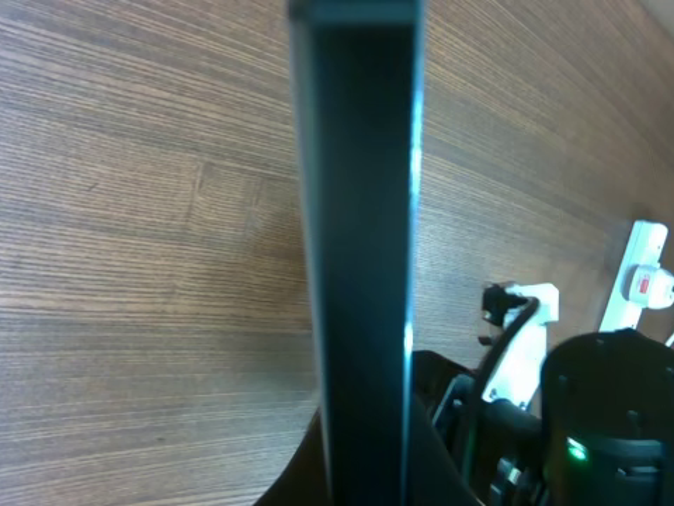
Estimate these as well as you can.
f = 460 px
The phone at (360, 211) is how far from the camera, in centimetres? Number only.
4.3
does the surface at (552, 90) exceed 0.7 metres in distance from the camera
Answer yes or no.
No
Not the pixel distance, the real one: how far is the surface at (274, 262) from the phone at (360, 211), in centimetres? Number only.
27.5
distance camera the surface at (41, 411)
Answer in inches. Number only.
10.4
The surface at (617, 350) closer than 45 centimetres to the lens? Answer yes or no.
Yes
